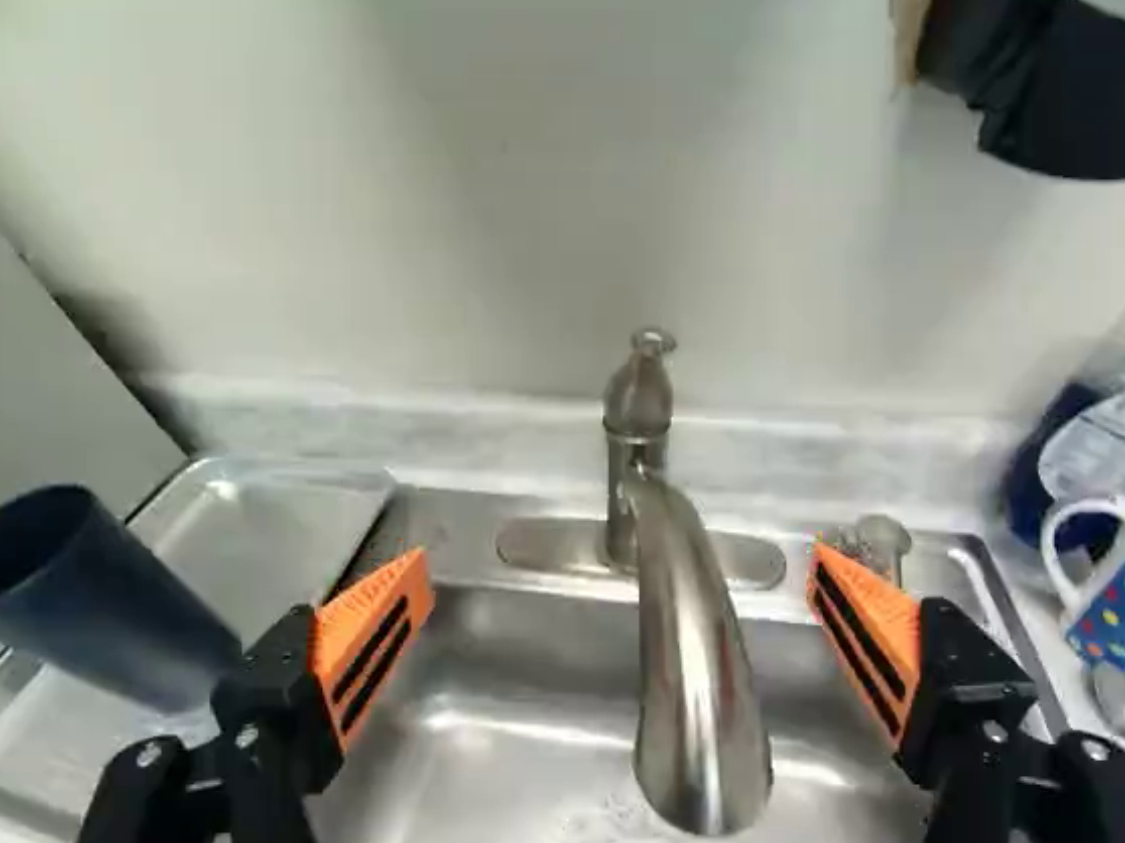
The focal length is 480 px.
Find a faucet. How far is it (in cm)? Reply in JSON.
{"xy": [702, 753], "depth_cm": 16.2}
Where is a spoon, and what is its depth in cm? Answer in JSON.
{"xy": [1123, 710], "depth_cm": 31.6}
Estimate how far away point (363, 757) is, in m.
0.46
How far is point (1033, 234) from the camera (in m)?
0.32
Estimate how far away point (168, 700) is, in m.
0.34
